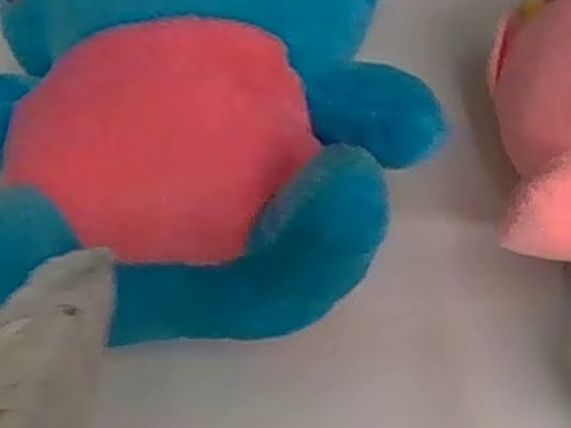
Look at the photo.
- How far into the scene is the blue toy @ 175,101, counting from the camera (mm)? Tell me briefly.
- Approximately 217 millimetres.
- Quick one: pixel 111,31 or pixel 538,260, which is farther out from the camera? Tell me briefly.
- I think pixel 538,260.
- How far away does pixel 407,13 sit from the point where this was shot (mm)? Tell me briefly.
- That's 357 millimetres.
